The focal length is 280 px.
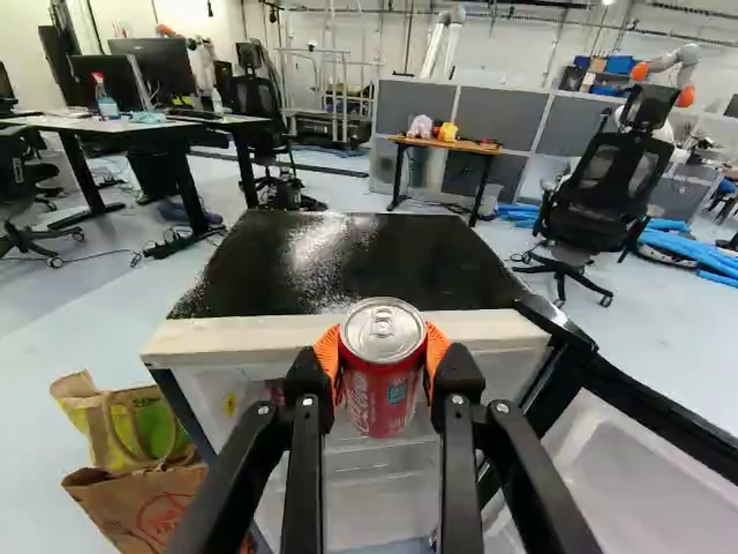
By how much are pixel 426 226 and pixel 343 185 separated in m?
3.31

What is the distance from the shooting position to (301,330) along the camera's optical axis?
0.30 metres

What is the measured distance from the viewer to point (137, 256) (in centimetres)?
182.3

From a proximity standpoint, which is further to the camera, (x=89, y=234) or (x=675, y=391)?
(x=89, y=234)

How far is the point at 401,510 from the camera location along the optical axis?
0.78 metres

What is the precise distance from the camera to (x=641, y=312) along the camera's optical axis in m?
1.79

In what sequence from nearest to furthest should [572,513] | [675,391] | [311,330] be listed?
[572,513]
[311,330]
[675,391]

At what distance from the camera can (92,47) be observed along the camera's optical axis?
14.974ft

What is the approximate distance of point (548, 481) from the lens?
0.09m

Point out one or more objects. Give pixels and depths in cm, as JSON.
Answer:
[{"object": "red drink can", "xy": [382, 395], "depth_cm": 18.1}]

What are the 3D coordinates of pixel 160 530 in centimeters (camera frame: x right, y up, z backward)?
(-51.8, -56.7, -62.3)

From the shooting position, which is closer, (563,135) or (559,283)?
(559,283)

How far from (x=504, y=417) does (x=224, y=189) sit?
370.1 cm

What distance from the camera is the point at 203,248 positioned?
6.549 feet

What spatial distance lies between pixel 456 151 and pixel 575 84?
1233 mm

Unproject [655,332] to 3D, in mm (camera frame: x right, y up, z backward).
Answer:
(1638, -263, -1621)

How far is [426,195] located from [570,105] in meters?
1.54

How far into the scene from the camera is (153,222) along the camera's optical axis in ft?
7.55
